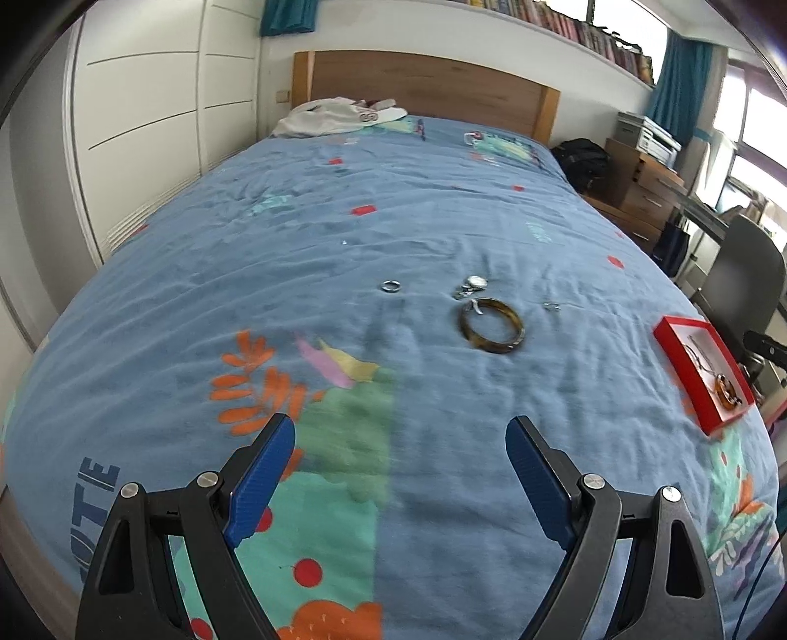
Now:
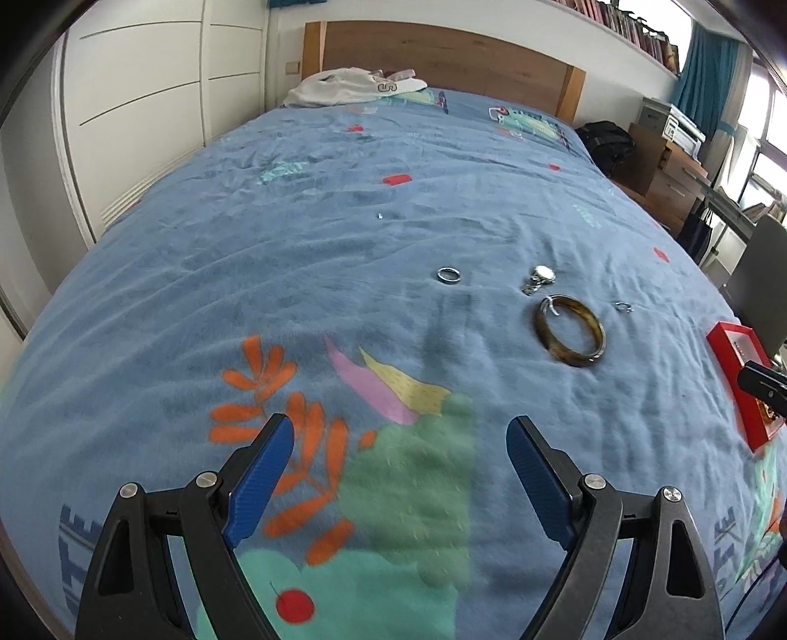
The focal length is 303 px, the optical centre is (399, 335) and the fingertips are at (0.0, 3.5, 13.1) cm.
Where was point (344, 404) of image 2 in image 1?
[304, 374]
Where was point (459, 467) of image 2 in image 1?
[381, 417]
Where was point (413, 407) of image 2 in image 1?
[353, 377]
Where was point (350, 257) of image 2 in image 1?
[317, 275]
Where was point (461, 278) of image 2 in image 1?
[400, 288]
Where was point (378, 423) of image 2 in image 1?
[326, 386]
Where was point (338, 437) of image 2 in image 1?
[298, 395]
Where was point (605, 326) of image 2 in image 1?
[527, 322]
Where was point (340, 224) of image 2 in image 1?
[312, 250]
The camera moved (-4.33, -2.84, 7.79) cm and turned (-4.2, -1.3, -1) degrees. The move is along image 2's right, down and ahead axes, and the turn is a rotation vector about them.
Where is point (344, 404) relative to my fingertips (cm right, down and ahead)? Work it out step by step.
Match in image 1: (304, 374)
Lens distortion: small
With the camera's turn undone = (304, 374) rotated by (4.2, 1.3, 1) degrees = (312, 350)
Parallax in y = 350 - 404 = -54 px
Pixels from centre = 350 - 335 = 15 px
Depth = (focal length × move down - pixels from centre × move ahead) / parallax = (303 × (-2.84) - 15 × 7.79) / (-54) = (-860.52 - 116.85) / (-54) = -977.37 / (-54) = 18.1 cm
Right of the camera ≈ -3.4 cm
Down from the camera ≈ 4.3 cm
Offset = (right, down, depth) - fingertips = (-3.4, 4.3, 18.1) - (0.0, 3.5, 13.1) = (-3.4, 0.8, 5.0) cm
Is that point where the fingertips would close? no
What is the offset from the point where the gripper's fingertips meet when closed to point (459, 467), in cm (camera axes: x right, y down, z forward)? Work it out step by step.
Match in image 1: (381, 417)
Lens distortion: too large to triangulate
Estimated depth ≈ 16.0 cm
Right of the camera ≈ 3.5 cm
Down from the camera ≈ 7.6 cm
Offset = (right, down, depth) - fingertips = (3.5, 7.6, 16.0) - (0.0, 3.5, 13.1) = (3.5, 4.1, 2.9) cm
Is that point where the fingertips would close? no
